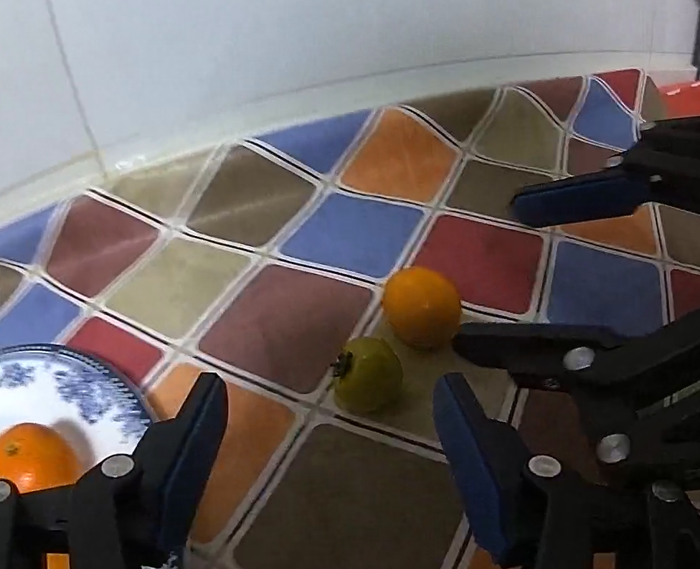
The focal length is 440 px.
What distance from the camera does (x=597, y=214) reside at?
0.15 metres

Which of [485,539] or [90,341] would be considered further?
[90,341]

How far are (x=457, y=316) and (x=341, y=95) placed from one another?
0.20 meters

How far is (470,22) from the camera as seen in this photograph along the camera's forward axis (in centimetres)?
29.9

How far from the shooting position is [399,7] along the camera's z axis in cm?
27.3

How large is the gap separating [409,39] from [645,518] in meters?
0.32

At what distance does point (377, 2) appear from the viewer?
26.5 cm

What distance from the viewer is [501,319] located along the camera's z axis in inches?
8.07

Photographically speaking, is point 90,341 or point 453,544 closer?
point 453,544

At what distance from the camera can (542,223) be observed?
0.542ft

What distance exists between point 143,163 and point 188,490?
24.3 cm

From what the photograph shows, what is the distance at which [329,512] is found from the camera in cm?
14.4

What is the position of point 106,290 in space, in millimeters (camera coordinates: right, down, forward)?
(-148, 5, 240)

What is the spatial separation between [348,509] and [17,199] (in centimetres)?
29.0

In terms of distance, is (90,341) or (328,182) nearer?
(90,341)

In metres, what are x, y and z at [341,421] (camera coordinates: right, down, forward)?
(-0.003, 0.055, 0.172)

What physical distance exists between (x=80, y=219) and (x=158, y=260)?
6.3cm

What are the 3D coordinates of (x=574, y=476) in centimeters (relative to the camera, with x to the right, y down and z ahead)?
(4.4, 3.8, 7.2)

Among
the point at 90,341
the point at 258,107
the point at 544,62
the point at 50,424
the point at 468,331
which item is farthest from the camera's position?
the point at 544,62

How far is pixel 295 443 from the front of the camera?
16.6cm

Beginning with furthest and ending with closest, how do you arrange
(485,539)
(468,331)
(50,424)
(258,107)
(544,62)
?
(544,62) → (258,107) → (50,424) → (468,331) → (485,539)

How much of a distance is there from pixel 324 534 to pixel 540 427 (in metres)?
0.09

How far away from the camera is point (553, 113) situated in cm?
33.0
